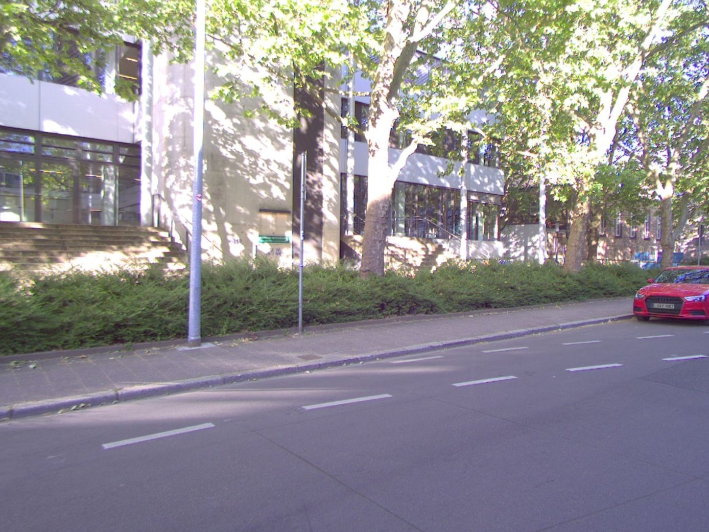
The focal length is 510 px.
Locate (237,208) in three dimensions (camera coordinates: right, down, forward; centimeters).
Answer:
(-397, -187, 1729)

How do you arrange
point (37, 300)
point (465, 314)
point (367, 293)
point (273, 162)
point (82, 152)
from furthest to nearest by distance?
point (82, 152) → point (273, 162) → point (465, 314) → point (367, 293) → point (37, 300)

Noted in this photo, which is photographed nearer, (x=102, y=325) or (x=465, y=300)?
(x=102, y=325)

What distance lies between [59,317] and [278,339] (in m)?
3.23

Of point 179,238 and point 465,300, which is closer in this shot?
point 465,300

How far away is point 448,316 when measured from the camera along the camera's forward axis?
11.9 meters

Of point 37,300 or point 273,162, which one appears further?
point 273,162

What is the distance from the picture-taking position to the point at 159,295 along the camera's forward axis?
8.42m

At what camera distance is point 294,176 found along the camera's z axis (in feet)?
61.1

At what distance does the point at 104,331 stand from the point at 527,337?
7572 mm

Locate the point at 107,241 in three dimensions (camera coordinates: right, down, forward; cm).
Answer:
(-703, -67, 1465)

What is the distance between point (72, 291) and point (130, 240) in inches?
294

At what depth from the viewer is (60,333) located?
7.34 m

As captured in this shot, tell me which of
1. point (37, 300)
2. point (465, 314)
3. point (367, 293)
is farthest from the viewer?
point (465, 314)

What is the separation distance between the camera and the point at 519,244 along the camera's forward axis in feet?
144

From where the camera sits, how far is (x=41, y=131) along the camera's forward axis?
1809 cm

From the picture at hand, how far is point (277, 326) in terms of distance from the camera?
30.6 ft

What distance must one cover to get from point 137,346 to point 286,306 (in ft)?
8.83

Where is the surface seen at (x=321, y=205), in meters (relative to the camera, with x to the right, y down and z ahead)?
(-1.27, -2.22, 19.38)

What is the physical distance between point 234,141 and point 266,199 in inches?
84.2

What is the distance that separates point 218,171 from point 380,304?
845 centimetres

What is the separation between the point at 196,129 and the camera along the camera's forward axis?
7.99 metres

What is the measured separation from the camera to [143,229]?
16.2m
